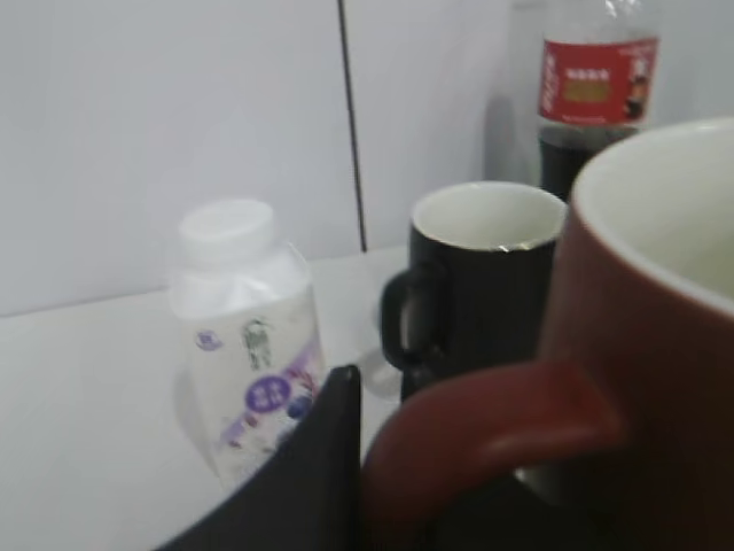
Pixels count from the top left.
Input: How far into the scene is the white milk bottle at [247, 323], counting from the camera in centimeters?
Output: ~22.1 cm
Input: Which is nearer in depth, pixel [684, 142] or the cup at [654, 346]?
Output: the cup at [654, 346]
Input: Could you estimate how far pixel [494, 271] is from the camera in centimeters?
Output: ~26.0 cm
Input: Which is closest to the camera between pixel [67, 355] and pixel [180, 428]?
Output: pixel [180, 428]
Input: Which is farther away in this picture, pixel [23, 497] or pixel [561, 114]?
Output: pixel [561, 114]
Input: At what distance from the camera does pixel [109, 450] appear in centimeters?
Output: ~28.2 cm
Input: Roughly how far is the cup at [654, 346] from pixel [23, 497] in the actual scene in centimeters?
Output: ~29.0 cm
